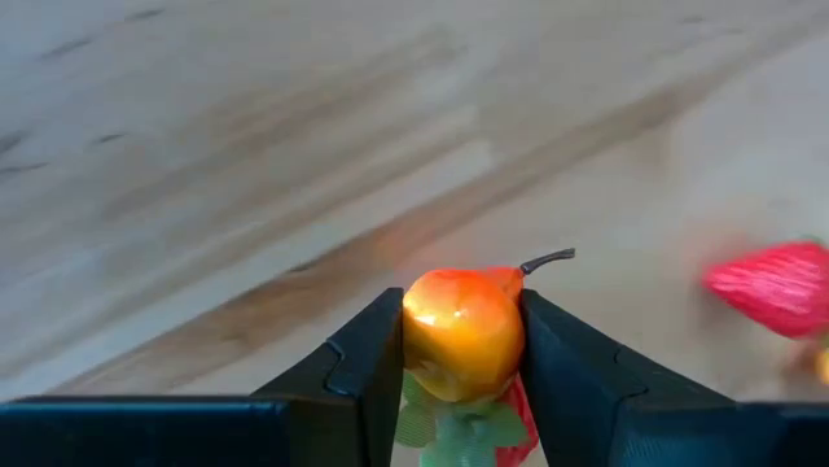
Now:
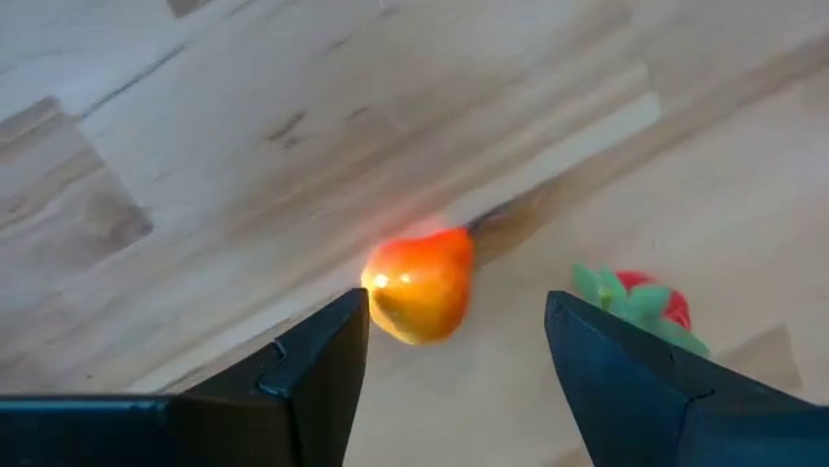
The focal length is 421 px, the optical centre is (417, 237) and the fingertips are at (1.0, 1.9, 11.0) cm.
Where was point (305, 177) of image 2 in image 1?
[32, 218]
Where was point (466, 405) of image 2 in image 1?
out of view
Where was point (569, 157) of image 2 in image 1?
[388, 207]
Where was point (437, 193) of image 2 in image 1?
[218, 248]
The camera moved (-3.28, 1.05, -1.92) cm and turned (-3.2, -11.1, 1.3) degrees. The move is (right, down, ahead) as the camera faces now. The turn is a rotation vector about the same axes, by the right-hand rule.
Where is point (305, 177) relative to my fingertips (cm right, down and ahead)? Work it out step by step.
In image 1: (32, 218)
Lens distortion: small
Corrected for the turn = (32, 218) rotated by (3.2, 11.1, -1.3) degrees = (159, 205)
Parallax in x = 159 − 305 = -146 px
Pixels from centre = 159 − 417 = -258 px
Depth = (focal length × move right − pixels from centre × move ahead) ÷ parallax = (421 × (-3.28) − (-258) × (-1.92)) ÷ (-146) = (-1380.88 − 495.36) ÷ (-146) = -1876.24 ÷ (-146) = 12.9 cm
Right of the camera = (x − centre x) × depth ÷ focal length = (305 − 417) × 12.9 ÷ 421 = -3.4 cm
Down from the camera = (y − centre y) × depth ÷ focal length = (177 − 237) × 12.9 ÷ 421 = -1.8 cm
From the fingertips = (right, down, depth) − fingertips = (-3.4, -1.8, 12.9) − (1.0, 1.9, 11.0) = (-4.4, -3.7, 1.9) cm
Between the fingers? no
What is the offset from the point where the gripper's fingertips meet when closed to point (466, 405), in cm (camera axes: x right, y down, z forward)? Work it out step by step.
In image 1: out of view, so can't triangulate
Depth ≈ 14.9 cm
Right of the camera = (x − centre x) × depth ÷ focal length = (466 − 417) × 14.9 ÷ 421 = 1.7 cm
Down from the camera = (y − centre y) × depth ÷ focal length = (405 − 237) × 14.9 ÷ 421 = 5.9 cm
From the fingertips = (right, down, depth) − fingertips = (1.7, 5.9, 14.9) − (1.0, 1.9, 11.0) = (0.7, 4.0, 3.9) cm
Between the fingers? no
